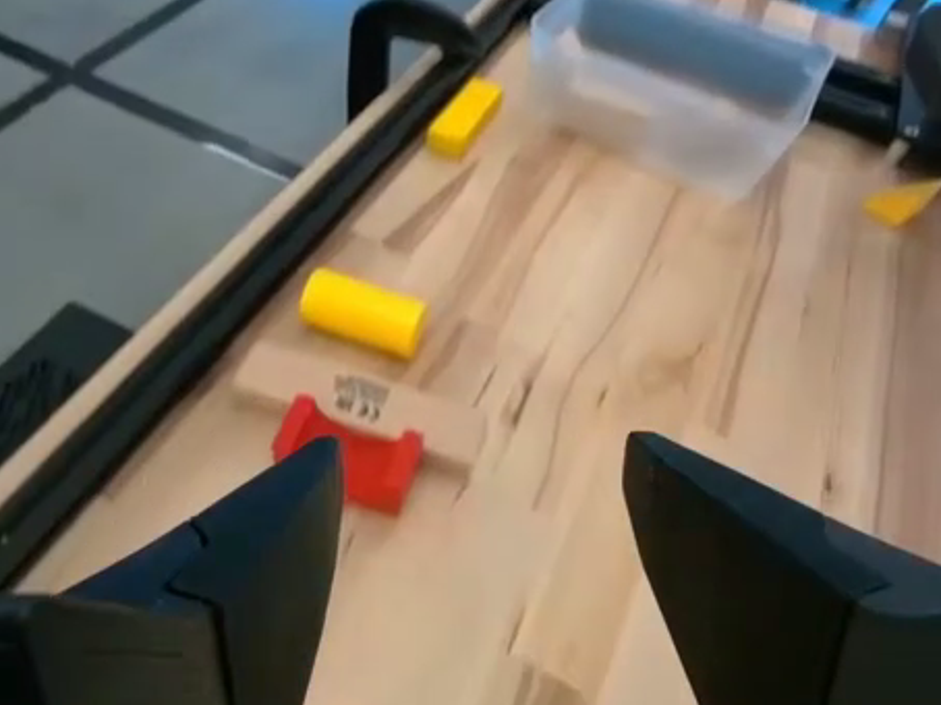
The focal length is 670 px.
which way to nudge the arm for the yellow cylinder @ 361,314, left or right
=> Left.
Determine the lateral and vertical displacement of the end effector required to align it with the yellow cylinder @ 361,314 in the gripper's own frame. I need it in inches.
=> Left 1.6 inches, then down 1.7 inches.
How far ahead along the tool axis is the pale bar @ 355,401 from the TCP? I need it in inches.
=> 7.7 inches.
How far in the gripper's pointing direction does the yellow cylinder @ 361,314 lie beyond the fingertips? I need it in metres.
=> 0.230 metres.
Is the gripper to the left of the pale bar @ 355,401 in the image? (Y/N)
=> N.
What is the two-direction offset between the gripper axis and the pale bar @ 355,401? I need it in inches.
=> Left 1.7 inches, then down 3.0 inches.
